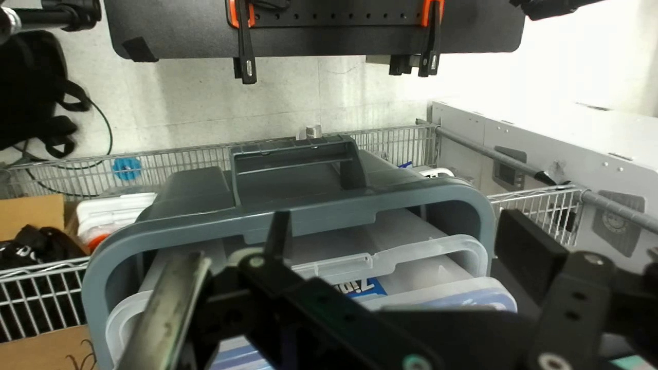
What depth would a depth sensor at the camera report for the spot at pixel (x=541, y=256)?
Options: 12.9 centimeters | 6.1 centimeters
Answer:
12.9 centimeters
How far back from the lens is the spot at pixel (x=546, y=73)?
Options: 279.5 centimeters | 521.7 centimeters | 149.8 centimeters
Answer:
149.8 centimeters
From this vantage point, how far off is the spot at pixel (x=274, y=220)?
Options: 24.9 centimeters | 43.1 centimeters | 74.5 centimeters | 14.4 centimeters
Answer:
14.4 centimeters
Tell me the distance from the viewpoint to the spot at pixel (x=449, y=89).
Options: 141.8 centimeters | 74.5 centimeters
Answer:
141.8 centimeters
